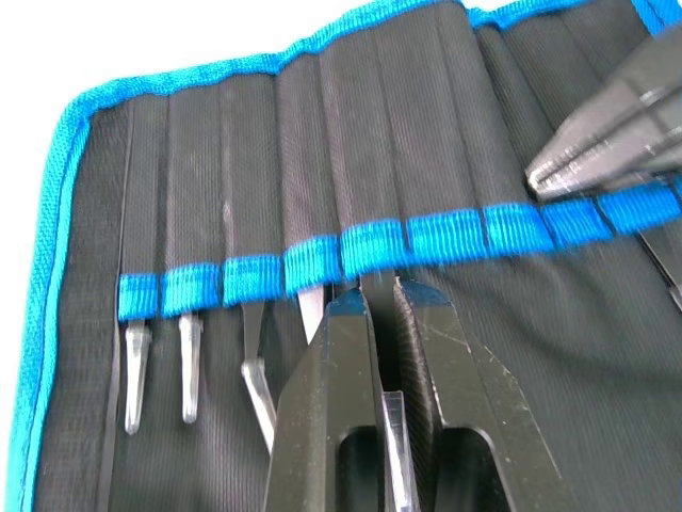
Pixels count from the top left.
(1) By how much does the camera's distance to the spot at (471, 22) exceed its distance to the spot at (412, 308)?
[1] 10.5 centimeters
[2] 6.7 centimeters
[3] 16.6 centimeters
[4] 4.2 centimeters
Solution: 2
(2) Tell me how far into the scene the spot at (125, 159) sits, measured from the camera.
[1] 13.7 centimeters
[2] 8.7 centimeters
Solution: 1
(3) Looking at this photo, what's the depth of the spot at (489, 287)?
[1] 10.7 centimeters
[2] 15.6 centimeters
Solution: 1
